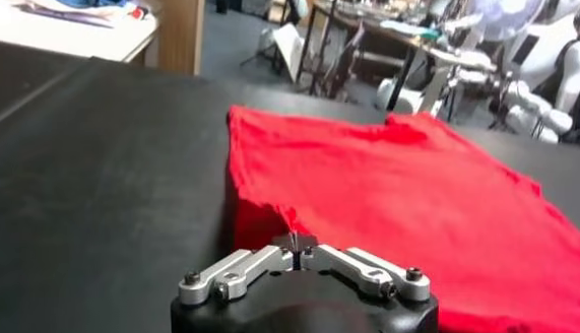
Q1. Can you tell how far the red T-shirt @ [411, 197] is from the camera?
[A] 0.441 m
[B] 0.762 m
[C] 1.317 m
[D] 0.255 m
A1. [A]

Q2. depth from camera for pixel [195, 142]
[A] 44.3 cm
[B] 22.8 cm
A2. [A]

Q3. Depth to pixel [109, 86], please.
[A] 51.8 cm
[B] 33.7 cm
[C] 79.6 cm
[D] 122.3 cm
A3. [A]

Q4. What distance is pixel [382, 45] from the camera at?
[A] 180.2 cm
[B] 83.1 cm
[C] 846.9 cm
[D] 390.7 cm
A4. [D]

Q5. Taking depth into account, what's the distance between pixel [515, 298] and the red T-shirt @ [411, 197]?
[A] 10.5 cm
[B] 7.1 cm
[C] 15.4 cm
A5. [C]

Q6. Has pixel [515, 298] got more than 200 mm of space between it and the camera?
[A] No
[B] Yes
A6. [B]

